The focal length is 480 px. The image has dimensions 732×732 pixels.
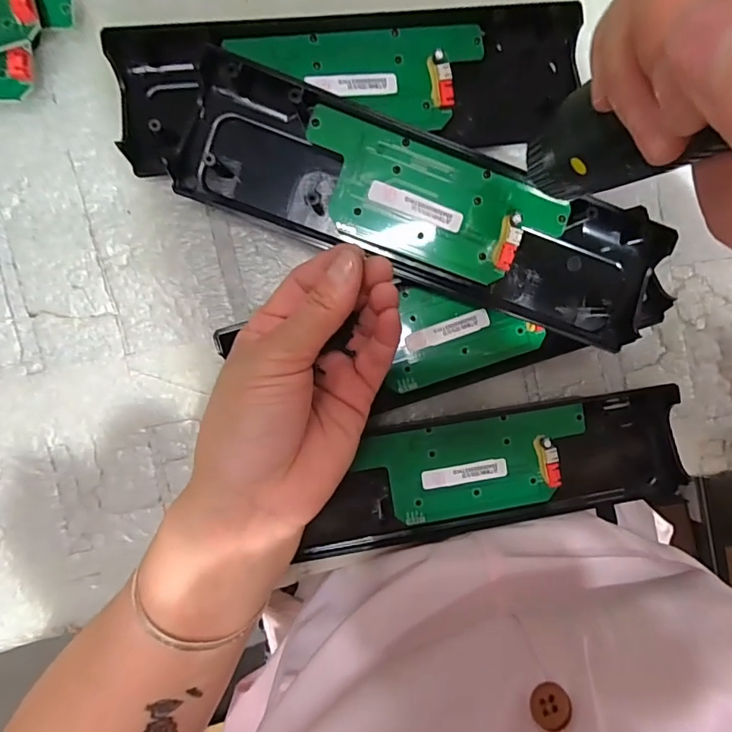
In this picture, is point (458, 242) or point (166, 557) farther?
point (458, 242)

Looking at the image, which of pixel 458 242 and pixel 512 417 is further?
pixel 512 417

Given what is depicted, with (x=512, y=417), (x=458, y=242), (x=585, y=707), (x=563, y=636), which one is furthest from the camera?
(x=512, y=417)

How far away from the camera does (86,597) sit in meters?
0.287

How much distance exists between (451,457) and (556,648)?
0.433 feet

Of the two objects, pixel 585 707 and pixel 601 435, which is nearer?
pixel 585 707

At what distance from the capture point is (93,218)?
0.275 metres

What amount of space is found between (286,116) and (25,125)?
14.0 cm

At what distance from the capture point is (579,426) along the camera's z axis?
271 millimetres

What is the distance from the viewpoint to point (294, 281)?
0.229m

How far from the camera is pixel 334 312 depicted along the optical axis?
0.654ft

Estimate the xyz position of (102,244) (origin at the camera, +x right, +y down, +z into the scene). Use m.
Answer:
(-0.140, -0.065, 0.275)

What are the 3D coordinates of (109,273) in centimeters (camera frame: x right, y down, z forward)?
(-13.7, -5.0, 27.7)

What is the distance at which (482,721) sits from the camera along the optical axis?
0.135m

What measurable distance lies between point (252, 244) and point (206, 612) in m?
0.183

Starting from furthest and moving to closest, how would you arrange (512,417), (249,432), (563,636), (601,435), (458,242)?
(601,435)
(512,417)
(458,242)
(249,432)
(563,636)

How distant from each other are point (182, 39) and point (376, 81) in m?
0.098

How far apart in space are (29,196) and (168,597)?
0.221m

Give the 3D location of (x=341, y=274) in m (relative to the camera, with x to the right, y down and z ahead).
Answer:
(-0.009, -0.038, 0.198)

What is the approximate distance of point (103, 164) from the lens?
27.4 cm

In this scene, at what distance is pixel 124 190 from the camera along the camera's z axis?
27.5 centimetres

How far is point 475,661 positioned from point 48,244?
0.287 meters

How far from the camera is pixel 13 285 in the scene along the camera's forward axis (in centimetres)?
27.6
